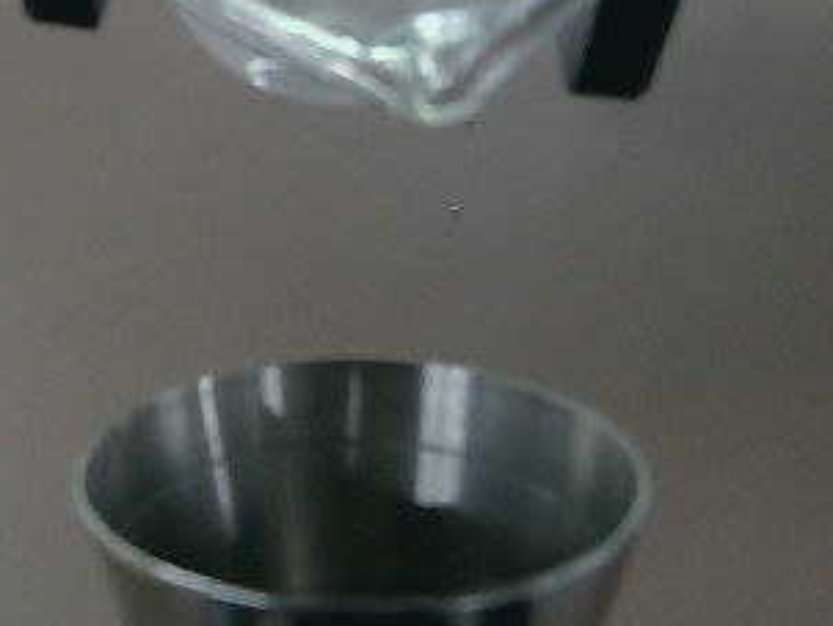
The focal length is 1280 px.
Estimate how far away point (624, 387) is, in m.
0.389
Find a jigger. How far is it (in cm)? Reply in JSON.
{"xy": [362, 552], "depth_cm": 13.6}
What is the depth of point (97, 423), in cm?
39.5
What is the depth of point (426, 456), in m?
0.134
